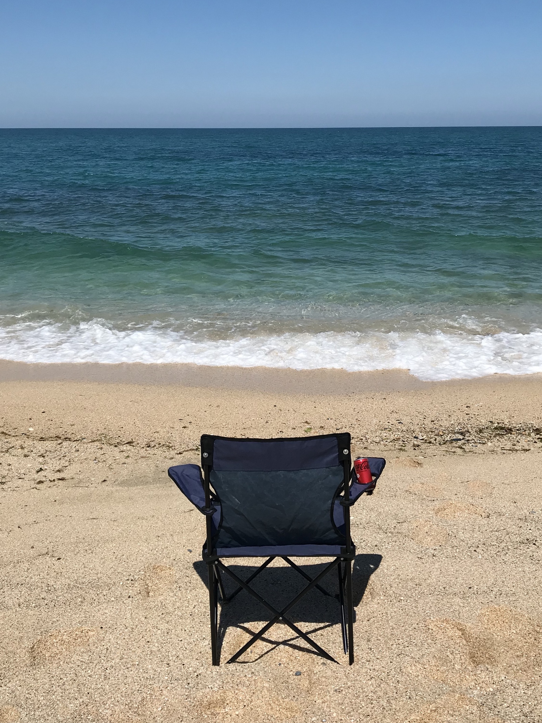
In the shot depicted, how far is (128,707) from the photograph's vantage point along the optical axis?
3122 mm

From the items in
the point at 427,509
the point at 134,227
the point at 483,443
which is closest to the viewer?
the point at 427,509

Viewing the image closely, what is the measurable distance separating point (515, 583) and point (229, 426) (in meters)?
3.60

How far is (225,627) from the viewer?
149 inches

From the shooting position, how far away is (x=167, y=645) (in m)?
3.54

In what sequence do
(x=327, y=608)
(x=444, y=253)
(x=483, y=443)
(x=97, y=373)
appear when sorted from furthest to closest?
(x=444, y=253)
(x=97, y=373)
(x=483, y=443)
(x=327, y=608)

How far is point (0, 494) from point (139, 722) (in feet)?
9.61

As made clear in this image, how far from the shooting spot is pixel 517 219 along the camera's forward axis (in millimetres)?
20241

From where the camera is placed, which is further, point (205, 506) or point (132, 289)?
point (132, 289)

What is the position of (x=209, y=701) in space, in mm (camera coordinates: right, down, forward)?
(-292, 1613, 3159)

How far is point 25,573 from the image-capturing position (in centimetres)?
422

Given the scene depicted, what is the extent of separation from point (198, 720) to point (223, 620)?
810 millimetres

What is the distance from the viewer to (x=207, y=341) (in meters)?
9.74

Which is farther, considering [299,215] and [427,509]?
[299,215]

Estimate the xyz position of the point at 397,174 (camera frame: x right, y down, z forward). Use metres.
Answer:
(7.07, -10.46, 35.62)

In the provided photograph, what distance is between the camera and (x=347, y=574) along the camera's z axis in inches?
135

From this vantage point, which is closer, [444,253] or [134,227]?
[444,253]

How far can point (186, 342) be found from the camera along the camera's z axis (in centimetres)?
967

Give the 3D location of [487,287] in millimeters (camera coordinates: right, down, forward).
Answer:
(4227, -1454, 12511)

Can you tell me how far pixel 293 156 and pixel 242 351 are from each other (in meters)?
46.8

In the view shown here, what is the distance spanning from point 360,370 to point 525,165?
124 feet

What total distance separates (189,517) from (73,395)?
3.39m

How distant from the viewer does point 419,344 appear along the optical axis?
941cm
